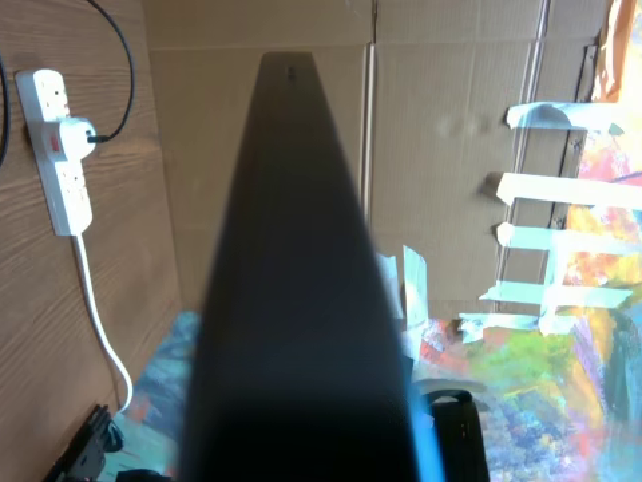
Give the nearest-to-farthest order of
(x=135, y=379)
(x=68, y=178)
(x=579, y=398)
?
1. (x=68, y=178)
2. (x=135, y=379)
3. (x=579, y=398)

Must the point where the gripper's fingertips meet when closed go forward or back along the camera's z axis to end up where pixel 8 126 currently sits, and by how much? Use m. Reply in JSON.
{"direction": "forward", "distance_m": 0.371}

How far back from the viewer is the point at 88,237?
2.090 feet

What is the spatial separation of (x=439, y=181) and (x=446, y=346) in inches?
16.36

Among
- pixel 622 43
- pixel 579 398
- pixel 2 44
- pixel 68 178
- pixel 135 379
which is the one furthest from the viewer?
pixel 579 398

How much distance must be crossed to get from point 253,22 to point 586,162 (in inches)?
28.80

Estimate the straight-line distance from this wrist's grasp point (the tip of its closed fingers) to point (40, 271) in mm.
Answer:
552

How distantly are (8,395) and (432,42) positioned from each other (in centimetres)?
88.4

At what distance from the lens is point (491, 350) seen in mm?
1091

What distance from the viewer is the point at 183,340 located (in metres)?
1.056

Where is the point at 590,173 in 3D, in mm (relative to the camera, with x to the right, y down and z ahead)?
(555, -140, 932)

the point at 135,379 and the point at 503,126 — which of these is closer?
the point at 135,379

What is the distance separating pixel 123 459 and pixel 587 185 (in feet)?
3.381

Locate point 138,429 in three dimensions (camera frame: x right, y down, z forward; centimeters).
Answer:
(-31.8, 32.8, 73.3)

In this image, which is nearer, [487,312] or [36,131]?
[36,131]

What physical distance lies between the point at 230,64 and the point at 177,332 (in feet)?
2.016

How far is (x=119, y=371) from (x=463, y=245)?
746mm

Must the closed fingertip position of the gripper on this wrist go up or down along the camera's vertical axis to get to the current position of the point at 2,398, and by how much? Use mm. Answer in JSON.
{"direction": "down", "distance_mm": 142}

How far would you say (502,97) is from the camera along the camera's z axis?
34.69 inches

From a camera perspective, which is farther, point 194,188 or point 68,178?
point 194,188

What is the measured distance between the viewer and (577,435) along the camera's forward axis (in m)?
1.180

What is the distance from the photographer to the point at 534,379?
1121mm

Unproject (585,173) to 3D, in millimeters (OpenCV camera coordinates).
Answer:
(544, -140, 932)

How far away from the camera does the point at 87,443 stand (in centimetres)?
58.6

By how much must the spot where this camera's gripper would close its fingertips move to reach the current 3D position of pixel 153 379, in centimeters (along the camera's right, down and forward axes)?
(-34.1, 25.3, 78.2)

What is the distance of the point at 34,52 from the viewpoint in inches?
20.05

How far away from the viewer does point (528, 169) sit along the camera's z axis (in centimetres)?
92.8
